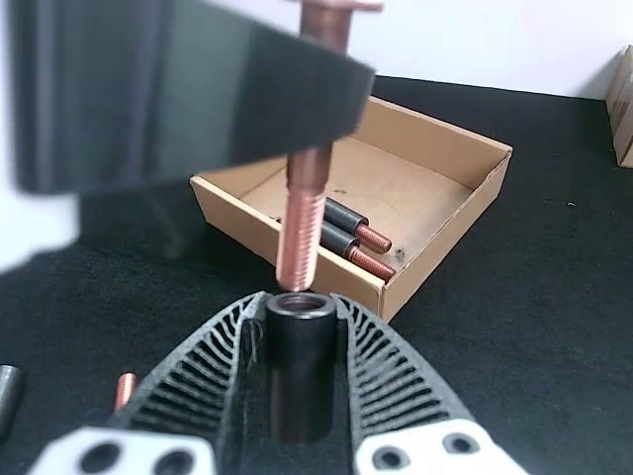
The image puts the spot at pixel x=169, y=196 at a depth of 14.9 in.
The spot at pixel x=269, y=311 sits 4.6 in from the camera.
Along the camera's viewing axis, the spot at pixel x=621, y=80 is 15.5 in out.
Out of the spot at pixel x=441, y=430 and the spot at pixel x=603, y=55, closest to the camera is the spot at pixel x=441, y=430.
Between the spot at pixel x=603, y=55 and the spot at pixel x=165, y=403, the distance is 18.5 in.
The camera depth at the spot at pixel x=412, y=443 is 3.0 in.
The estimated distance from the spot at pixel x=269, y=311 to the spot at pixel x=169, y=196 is 11.3 in.
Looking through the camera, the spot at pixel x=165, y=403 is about 3.4 in away.
